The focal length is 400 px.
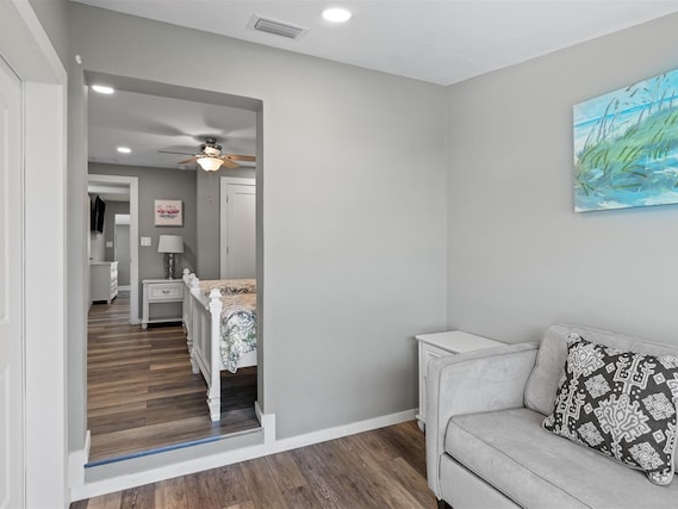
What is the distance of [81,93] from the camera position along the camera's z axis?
2.08m

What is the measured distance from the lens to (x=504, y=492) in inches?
63.8

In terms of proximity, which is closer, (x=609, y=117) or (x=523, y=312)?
(x=609, y=117)

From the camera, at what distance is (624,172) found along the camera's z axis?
2032 mm

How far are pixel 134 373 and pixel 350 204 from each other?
8.92 ft

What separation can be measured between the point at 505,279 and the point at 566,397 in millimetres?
1078

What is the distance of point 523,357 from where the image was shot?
2.18 meters

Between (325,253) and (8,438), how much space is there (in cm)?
183

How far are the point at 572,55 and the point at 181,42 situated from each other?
228 cm

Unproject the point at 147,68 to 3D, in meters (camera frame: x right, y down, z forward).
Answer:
(-1.07, -1.03, 2.20)

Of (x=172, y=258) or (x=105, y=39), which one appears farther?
(x=172, y=258)

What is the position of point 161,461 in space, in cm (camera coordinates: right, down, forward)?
(-102, 119, 227)

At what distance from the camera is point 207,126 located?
4248mm

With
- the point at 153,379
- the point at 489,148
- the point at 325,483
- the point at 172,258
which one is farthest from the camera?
the point at 172,258

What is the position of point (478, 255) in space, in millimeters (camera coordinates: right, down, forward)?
(1028, 9, 2918)

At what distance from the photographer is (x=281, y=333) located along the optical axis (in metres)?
2.57

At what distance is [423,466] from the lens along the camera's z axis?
2.39 meters

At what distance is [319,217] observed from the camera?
2676mm

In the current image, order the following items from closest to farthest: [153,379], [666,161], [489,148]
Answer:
[666,161] < [489,148] < [153,379]

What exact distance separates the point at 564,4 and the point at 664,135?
2.65ft

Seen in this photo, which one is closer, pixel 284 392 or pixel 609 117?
pixel 609 117

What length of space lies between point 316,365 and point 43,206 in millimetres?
1777

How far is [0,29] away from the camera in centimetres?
127
